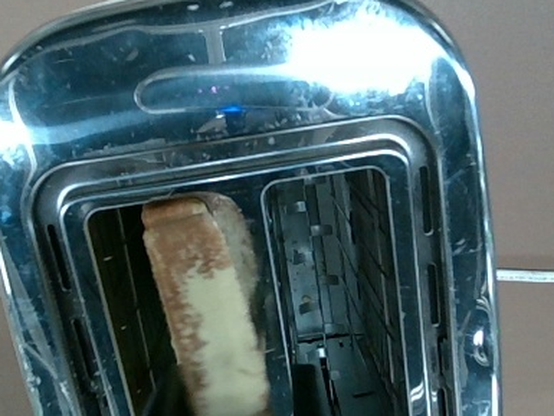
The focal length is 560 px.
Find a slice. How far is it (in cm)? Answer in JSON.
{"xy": [207, 305], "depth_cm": 13.7}
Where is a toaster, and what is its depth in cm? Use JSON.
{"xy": [230, 59], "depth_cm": 15.0}
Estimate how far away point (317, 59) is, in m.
0.152
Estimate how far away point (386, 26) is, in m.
0.153
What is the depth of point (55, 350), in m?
0.170
